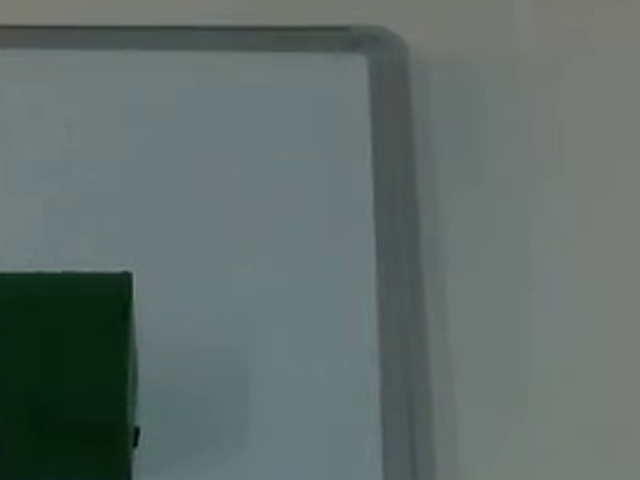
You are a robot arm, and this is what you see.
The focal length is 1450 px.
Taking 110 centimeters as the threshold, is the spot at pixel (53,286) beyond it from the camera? Nope
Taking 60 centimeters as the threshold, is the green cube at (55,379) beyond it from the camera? Nope
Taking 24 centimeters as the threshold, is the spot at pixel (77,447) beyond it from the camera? Yep
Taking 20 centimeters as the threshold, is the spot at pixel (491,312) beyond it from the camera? Yep
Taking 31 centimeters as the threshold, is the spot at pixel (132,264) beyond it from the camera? Yep
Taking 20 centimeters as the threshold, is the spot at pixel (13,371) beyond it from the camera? Yep
